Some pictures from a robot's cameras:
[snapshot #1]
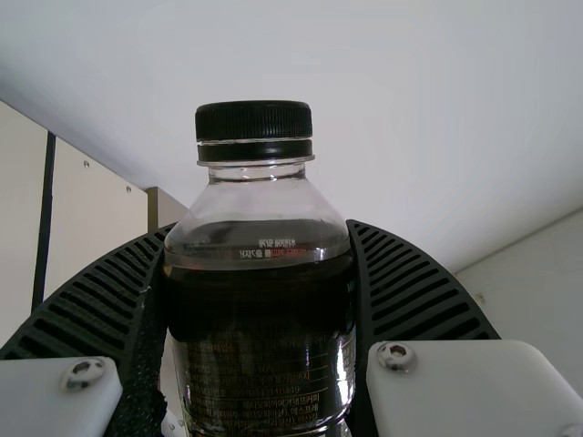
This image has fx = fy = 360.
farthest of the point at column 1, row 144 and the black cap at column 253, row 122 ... point at column 1, row 144
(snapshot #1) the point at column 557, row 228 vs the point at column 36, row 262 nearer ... point at column 36, row 262
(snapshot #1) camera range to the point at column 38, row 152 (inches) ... 21.4
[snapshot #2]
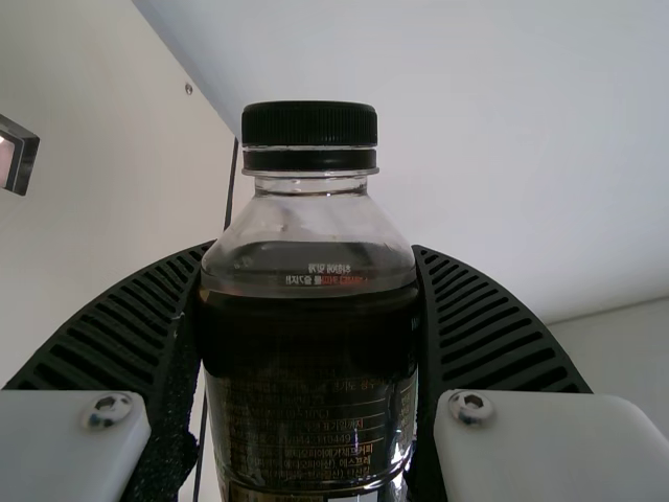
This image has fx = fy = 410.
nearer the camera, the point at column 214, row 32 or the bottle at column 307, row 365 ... bottle at column 307, row 365
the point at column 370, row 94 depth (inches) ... 23.4
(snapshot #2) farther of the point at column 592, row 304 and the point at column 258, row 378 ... point at column 592, row 304
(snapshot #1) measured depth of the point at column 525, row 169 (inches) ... 36.9
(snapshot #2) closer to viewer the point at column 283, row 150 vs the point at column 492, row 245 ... point at column 283, row 150
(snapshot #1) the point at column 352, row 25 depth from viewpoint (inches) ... 19.7
